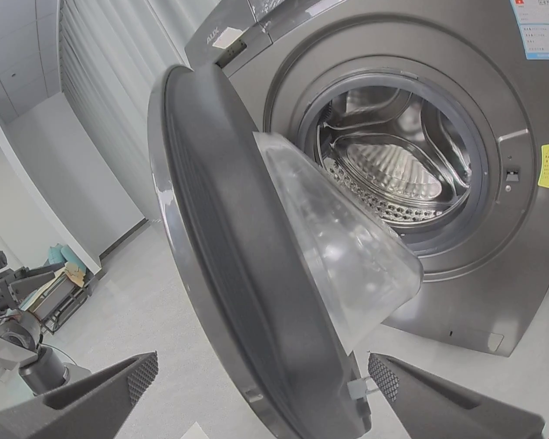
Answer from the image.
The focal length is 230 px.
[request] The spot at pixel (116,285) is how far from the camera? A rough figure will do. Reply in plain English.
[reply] About 1.8 m.
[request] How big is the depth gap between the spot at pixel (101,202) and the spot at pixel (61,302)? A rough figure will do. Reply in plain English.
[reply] 1.2 m behind.
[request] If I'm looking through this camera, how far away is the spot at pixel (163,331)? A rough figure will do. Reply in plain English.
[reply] Roughly 1.0 m.
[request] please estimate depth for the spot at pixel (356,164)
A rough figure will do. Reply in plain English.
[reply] Around 0.7 m.
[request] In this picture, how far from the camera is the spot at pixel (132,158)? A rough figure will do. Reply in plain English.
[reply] Its depth is about 2.2 m.
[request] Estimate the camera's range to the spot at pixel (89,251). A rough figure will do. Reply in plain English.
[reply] Its depth is about 2.3 m.
